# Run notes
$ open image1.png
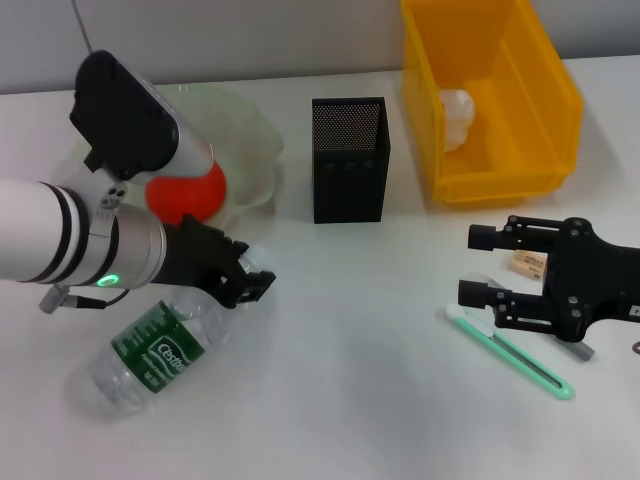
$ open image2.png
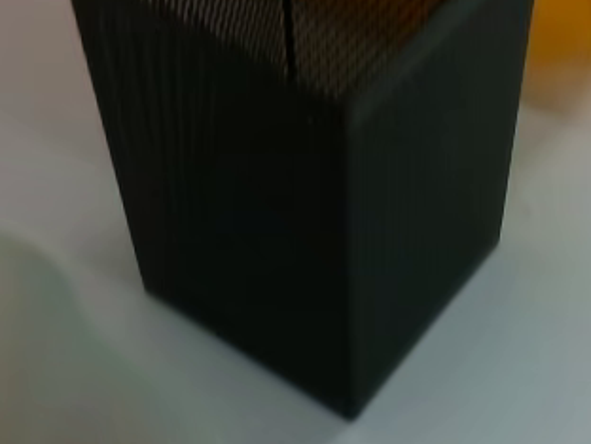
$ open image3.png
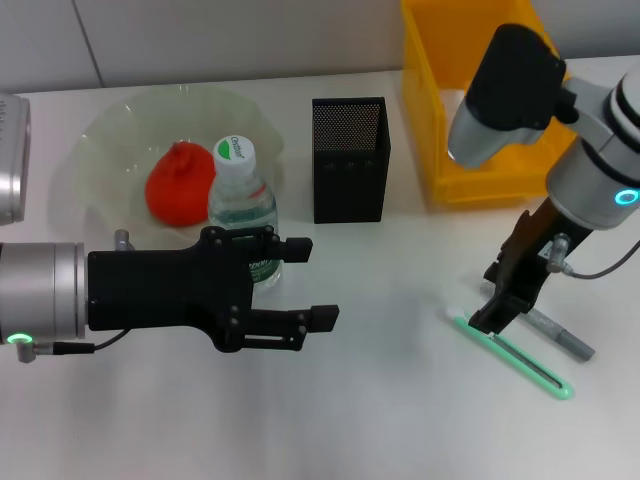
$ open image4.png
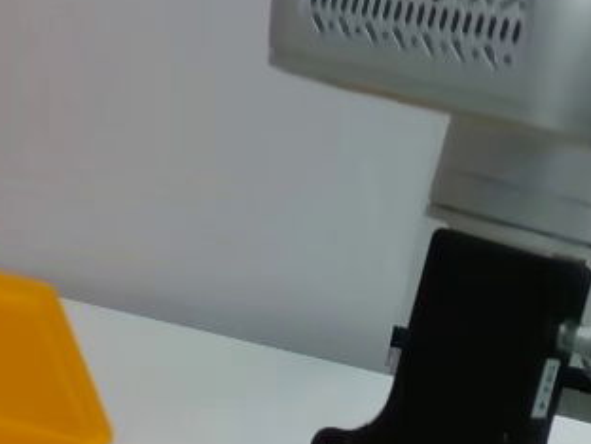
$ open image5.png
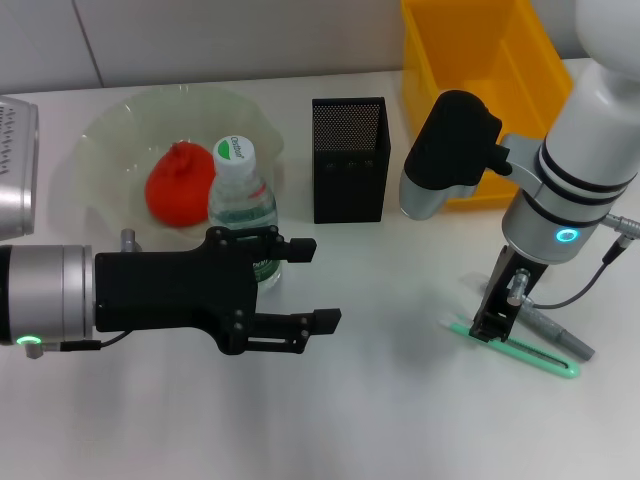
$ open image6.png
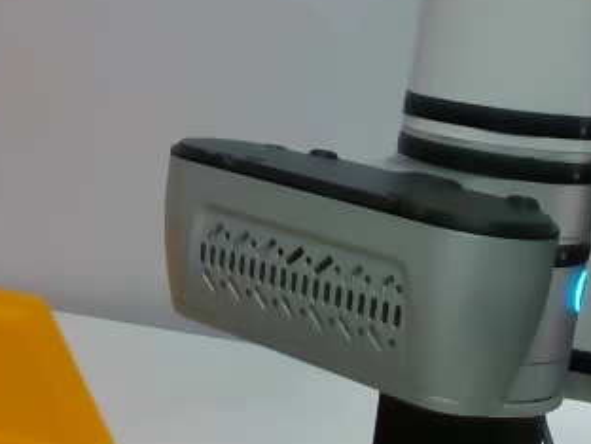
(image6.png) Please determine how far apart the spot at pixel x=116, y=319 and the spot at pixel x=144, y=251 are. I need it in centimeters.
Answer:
5.6 centimeters
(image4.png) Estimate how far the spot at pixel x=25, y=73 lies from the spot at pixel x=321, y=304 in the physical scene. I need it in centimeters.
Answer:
26.0 centimeters
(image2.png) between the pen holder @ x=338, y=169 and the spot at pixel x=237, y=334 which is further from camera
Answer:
The spot at pixel x=237, y=334
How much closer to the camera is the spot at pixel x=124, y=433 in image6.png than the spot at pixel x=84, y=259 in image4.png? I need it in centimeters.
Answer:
20.1 centimeters
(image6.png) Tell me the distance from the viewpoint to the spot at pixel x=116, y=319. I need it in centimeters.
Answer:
83.4 centimeters
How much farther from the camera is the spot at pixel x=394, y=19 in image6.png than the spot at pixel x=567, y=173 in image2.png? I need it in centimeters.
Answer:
42.0 centimeters
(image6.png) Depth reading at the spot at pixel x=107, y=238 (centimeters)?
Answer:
82.1 centimeters
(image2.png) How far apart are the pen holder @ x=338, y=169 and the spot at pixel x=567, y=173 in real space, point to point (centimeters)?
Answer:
13.9 centimeters
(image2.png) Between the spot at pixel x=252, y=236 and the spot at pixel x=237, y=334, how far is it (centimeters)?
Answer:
4.8 centimeters
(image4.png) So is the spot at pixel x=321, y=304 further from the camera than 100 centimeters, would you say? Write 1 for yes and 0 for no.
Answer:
0
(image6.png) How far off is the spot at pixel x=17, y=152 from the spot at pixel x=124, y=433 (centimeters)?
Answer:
26.2 centimeters
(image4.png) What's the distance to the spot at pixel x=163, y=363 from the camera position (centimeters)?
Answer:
72.5 centimeters
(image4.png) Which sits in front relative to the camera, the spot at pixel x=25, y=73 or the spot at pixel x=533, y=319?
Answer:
The spot at pixel x=533, y=319
